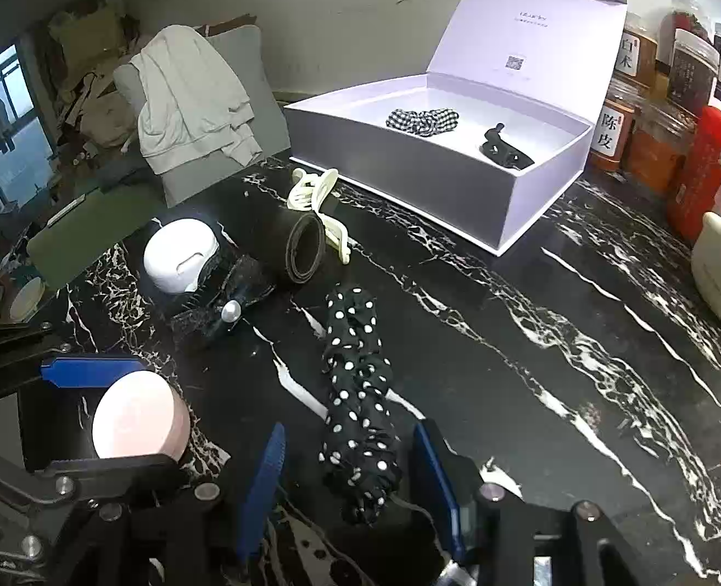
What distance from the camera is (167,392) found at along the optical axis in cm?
12.5

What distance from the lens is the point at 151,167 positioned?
689mm

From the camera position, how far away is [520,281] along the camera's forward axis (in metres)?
0.189

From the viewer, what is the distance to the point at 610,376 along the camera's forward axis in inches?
5.56

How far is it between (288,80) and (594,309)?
1.113m

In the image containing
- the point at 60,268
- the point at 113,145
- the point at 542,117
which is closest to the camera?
the point at 542,117

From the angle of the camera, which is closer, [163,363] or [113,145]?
[163,363]

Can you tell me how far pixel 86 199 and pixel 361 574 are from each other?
3.510ft

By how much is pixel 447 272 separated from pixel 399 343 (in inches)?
2.34

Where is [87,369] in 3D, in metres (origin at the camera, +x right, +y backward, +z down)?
(-0.136, -0.125, 0.033)

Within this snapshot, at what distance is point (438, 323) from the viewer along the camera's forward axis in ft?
0.560

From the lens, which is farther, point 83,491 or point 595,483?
point 595,483

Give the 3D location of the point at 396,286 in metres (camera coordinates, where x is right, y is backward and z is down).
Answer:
(0.020, -0.190, -0.004)

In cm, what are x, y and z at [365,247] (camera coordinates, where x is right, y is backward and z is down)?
(0.3, -21.5, -2.9)

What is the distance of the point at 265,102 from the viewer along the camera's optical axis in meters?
0.853

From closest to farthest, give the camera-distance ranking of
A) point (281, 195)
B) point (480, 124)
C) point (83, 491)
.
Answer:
point (83, 491) < point (281, 195) < point (480, 124)

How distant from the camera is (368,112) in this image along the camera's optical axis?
13.65 inches

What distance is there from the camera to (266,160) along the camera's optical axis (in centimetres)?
32.8

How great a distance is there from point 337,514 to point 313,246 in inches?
5.29

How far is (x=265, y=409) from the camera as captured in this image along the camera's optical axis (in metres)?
0.143

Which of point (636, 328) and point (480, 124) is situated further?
point (480, 124)

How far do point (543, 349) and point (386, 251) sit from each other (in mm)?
110

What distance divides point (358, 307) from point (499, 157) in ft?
0.778
